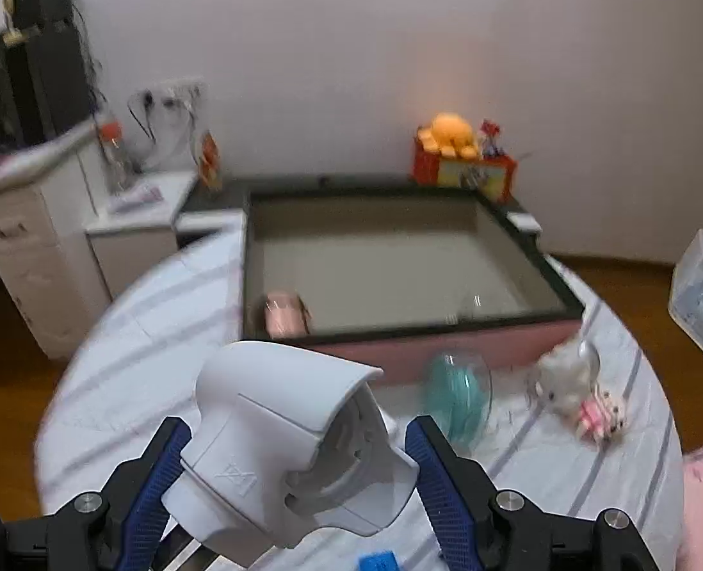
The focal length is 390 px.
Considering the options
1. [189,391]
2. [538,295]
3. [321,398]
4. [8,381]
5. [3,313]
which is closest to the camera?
[321,398]

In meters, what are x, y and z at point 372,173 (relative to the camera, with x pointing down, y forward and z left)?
(-0.418, 1.441, -0.087)

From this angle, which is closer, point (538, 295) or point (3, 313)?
point (538, 295)

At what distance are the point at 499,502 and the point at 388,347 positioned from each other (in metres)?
0.195

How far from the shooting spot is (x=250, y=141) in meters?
1.309

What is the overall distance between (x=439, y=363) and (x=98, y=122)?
1363 mm

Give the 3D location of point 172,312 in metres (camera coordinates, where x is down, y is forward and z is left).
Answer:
(0.023, 0.341, 0.166)

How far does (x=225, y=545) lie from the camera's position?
0.072 meters

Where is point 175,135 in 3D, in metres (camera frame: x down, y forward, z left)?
(-0.553, 1.240, 0.607)

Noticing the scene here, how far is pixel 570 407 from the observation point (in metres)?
0.262

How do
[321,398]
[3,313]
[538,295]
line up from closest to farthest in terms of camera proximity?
[321,398] → [538,295] → [3,313]

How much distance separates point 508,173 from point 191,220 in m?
1.058

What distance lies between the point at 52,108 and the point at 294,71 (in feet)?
2.585

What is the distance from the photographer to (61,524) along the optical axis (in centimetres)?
5.2

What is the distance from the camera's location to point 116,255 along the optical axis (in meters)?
1.084

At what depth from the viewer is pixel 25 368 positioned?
1073 millimetres

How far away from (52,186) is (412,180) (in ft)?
3.938

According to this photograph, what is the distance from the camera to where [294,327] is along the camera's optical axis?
0.924ft

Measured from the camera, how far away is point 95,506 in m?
0.060

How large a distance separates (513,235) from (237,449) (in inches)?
15.27

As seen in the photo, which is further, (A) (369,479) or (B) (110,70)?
(B) (110,70)

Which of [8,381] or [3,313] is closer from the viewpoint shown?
[8,381]

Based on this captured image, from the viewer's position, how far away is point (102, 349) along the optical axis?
29.5 centimetres
